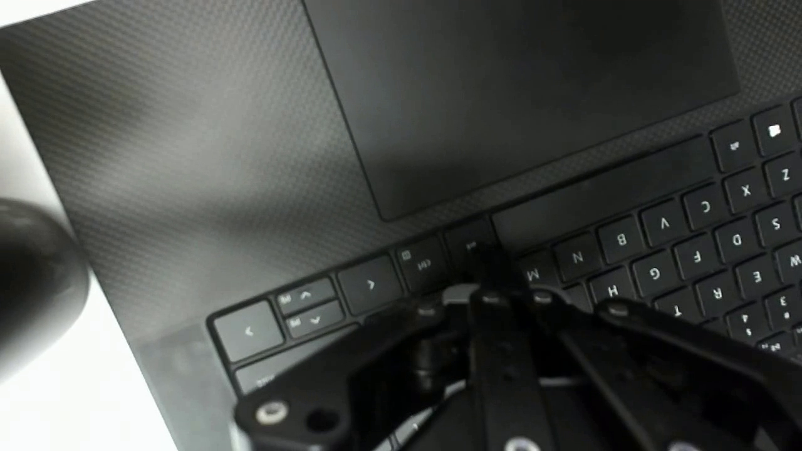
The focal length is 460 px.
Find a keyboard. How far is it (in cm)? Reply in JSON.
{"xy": [666, 232], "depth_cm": 18.1}
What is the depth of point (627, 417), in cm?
7.6
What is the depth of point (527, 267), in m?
0.174
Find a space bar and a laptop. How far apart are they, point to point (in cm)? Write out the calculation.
Space bar: at (603, 196), depth ≈ 17.6 cm
Laptop: at (293, 146), depth ≈ 15.7 cm
Offset in the image plane ≈ 11.5 cm
Depth offset = 17.6 − 15.7 = 1.9 cm
Total distance = √(offset in the image plane² + depth offset²) = √(11.5² + 1.9²) = 11.7 cm
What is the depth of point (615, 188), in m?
0.176
